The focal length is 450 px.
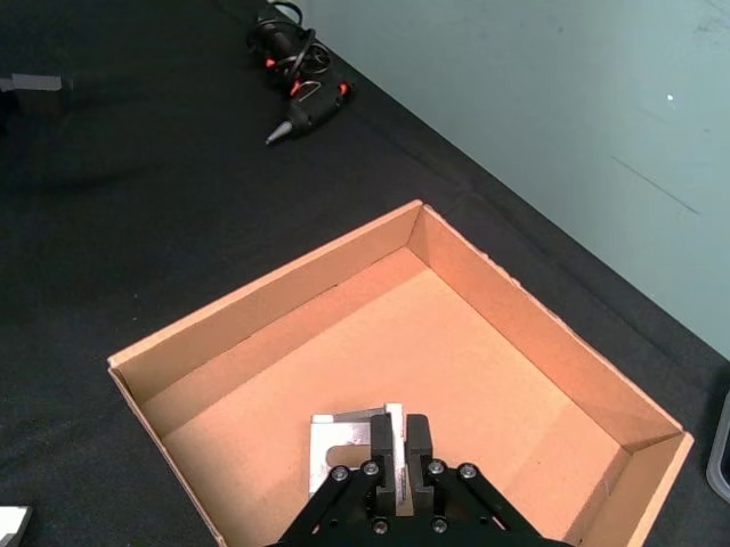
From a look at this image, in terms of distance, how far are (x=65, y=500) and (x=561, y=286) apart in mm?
319

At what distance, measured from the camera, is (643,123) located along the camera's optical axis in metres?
0.532

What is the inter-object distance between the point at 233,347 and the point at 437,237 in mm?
144

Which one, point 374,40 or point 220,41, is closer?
point 220,41

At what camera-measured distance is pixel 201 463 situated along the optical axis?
0.205 m

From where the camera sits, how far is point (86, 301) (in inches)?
9.55

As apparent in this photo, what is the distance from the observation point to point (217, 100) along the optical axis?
38.1 cm

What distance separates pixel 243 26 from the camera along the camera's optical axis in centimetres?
47.0

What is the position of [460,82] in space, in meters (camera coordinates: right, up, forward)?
(0.150, 0.299, 0.696)

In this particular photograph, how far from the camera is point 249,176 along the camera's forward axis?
33.2 cm

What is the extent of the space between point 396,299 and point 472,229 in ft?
0.332

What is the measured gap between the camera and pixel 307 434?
0.732 feet

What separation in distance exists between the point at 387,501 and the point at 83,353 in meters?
0.177

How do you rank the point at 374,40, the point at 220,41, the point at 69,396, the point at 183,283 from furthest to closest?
the point at 374,40, the point at 220,41, the point at 183,283, the point at 69,396

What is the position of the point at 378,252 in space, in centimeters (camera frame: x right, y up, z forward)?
(0.9, 1.5, 29.5)

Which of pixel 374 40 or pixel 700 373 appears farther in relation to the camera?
pixel 374 40

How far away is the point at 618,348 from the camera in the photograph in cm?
30.7

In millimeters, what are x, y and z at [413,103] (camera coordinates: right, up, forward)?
(87, 301, 785)

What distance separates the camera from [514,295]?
0.883 feet

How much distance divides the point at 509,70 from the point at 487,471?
0.575 m

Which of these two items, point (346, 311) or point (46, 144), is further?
point (46, 144)

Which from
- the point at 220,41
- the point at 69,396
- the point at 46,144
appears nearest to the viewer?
the point at 69,396

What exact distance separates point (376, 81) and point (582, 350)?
0.709 meters
